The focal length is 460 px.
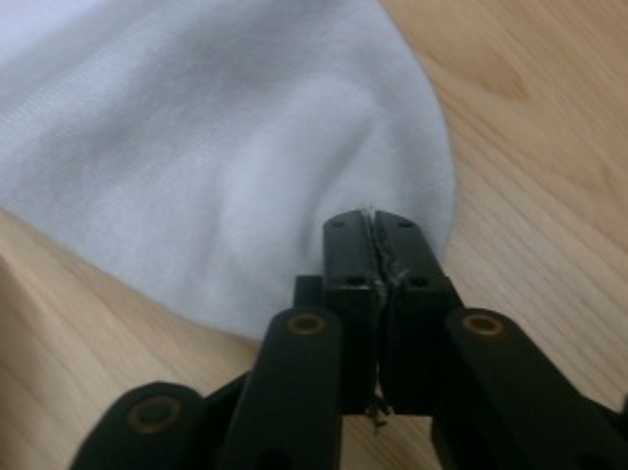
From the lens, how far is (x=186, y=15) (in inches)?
4.46

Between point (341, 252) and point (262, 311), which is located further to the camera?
point (262, 311)

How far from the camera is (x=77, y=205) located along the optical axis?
4.24 inches

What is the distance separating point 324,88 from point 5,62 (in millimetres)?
75

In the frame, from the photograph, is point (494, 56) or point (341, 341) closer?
point (341, 341)

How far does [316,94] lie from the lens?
115 millimetres

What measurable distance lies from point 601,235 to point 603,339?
0.091 ft

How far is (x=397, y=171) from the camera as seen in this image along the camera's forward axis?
9.7 cm

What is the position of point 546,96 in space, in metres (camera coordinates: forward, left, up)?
(0.123, -0.063, 0.037)

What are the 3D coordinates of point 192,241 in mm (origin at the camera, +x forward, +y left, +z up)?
(110, 29, -2)

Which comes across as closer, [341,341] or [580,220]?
[341,341]

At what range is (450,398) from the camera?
0.238 ft

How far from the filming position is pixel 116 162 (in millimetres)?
109

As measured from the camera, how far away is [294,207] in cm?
10.9

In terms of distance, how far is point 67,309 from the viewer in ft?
0.347

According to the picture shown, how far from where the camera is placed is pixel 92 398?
0.105m

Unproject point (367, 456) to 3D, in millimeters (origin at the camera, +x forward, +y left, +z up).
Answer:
(111, -13, -53)

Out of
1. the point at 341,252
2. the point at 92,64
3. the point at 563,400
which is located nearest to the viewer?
the point at 563,400

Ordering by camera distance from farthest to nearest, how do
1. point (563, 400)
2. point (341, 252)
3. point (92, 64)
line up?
point (92, 64), point (341, 252), point (563, 400)

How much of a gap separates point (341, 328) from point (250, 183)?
5.3 centimetres

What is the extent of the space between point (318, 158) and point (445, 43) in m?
0.047

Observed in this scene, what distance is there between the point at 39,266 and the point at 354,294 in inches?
2.96

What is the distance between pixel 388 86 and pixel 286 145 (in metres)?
0.031
